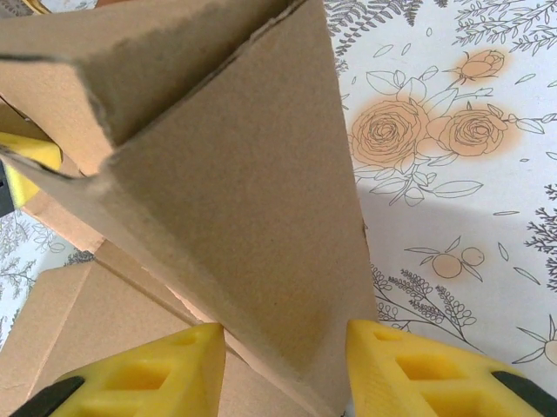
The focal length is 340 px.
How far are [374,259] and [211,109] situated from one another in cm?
12.9

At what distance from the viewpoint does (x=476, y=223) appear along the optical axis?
0.148 metres

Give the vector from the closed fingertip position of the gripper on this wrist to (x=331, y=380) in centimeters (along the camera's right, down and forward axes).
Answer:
(1.7, 2.6, 2.6)

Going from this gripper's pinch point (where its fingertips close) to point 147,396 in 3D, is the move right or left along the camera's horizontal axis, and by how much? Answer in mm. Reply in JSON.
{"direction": "left", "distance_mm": 24}

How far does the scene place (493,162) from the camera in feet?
0.504

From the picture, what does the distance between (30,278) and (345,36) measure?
31.2 cm

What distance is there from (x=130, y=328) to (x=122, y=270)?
4.0cm

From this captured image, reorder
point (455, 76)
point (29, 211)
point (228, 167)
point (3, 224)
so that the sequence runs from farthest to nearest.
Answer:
1. point (3, 224)
2. point (29, 211)
3. point (455, 76)
4. point (228, 167)

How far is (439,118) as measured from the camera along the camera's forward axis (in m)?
0.173

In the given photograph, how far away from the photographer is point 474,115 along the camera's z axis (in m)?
0.165

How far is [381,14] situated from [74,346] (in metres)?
0.285

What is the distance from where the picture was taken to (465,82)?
17.4 cm

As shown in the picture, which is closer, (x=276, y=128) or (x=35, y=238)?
(x=276, y=128)

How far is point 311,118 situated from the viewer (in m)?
0.069

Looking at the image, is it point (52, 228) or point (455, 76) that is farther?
point (52, 228)

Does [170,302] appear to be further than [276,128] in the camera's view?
Yes

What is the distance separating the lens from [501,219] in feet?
0.472

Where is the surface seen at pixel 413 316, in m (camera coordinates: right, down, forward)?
(0.057, 0.047, 0.146)

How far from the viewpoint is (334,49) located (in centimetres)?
22.2

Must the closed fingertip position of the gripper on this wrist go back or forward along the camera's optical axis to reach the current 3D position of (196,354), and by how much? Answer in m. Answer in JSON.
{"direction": "back", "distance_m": 0.021}

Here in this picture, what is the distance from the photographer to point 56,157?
198 mm

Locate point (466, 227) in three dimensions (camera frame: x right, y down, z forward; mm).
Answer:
(82, 8, 149)

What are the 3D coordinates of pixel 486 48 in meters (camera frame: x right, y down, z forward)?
(0.107, -0.084, 0.175)

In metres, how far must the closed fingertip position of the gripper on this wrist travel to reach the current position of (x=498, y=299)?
0.095

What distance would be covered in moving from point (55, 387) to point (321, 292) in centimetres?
6.2

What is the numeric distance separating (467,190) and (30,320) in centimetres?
28.6

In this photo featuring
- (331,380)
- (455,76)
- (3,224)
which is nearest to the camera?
(331,380)
